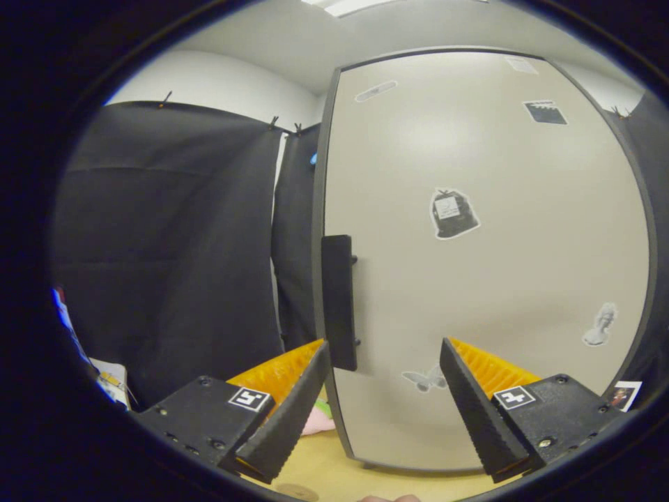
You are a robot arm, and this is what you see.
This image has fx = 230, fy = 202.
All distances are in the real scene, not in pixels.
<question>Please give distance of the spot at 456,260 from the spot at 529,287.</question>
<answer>0.067 m</answer>
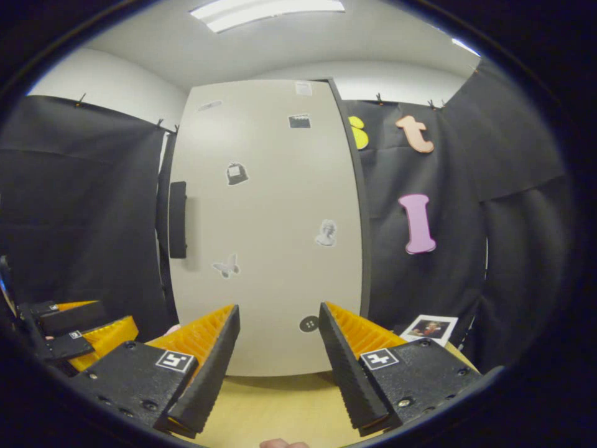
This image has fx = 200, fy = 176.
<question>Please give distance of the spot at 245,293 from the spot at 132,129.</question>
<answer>1.070 m</answer>
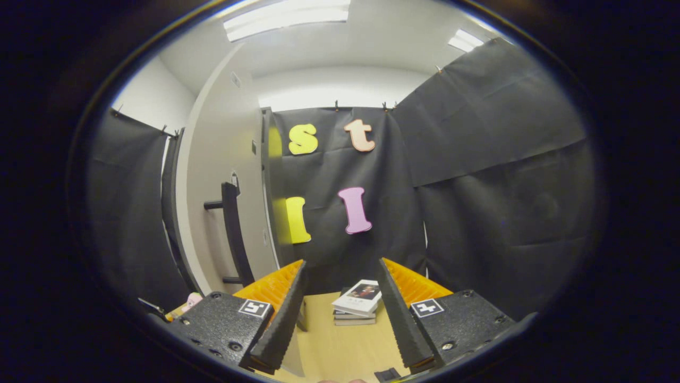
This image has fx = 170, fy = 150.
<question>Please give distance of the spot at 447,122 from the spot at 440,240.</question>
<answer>0.681 m</answer>
